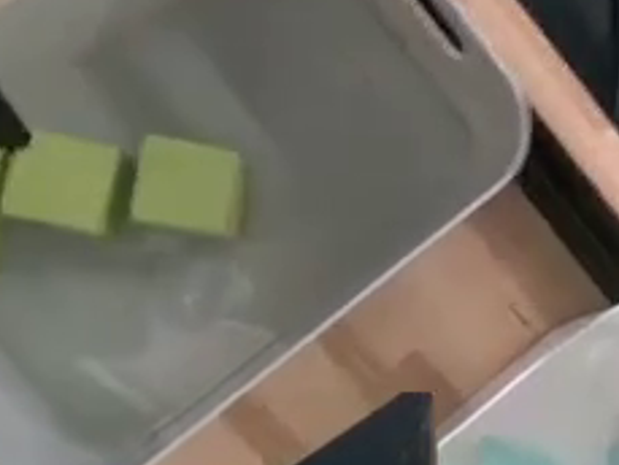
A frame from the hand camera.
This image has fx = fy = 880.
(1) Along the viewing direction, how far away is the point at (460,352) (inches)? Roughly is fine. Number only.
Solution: 13
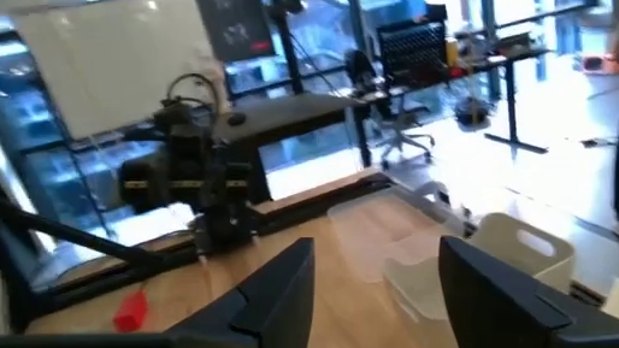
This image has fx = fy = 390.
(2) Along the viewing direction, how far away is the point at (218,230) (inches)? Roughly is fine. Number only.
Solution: 31
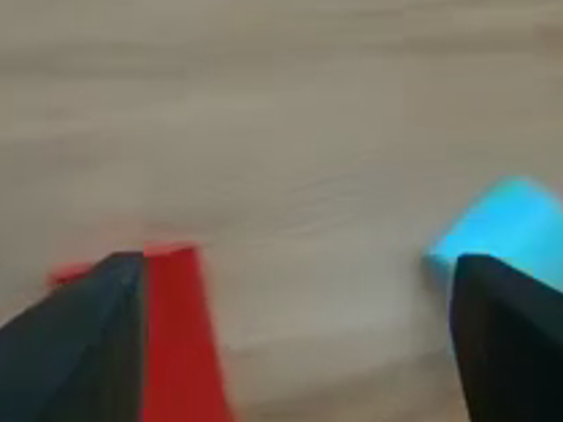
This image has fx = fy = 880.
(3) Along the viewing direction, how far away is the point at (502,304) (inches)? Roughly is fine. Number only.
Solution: 4
